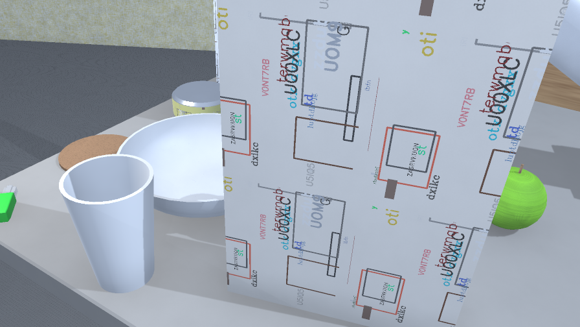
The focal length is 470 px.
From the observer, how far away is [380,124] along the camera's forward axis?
0.949 feet

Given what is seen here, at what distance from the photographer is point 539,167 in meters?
0.607

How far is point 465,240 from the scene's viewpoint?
1.036 ft

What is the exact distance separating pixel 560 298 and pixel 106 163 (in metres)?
0.415

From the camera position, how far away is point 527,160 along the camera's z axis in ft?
2.039

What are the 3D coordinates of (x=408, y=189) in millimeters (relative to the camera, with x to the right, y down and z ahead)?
(78, 17, 308)

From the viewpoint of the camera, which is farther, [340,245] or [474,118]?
[340,245]

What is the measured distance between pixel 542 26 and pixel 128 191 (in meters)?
0.332

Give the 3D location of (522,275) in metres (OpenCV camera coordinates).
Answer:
(0.218, 0.105, 0.442)

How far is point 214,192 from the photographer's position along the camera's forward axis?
52.4cm

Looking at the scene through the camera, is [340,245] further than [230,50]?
Yes

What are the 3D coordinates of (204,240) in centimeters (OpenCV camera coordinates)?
(-8.4, 7.6, 46.3)

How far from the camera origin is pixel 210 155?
1.900 feet

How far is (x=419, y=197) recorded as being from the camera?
1.012 ft

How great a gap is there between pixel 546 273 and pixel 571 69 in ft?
0.712

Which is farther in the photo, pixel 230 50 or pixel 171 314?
pixel 171 314

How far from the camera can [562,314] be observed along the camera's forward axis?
404mm

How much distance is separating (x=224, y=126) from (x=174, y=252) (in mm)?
179

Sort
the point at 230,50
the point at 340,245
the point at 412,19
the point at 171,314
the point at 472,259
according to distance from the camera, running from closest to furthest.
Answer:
1. the point at 412,19
2. the point at 230,50
3. the point at 472,259
4. the point at 340,245
5. the point at 171,314

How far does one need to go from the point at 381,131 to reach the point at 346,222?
0.255 feet

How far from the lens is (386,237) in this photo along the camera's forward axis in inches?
13.08

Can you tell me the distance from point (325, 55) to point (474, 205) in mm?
135

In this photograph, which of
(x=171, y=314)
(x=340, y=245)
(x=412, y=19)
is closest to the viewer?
(x=412, y=19)
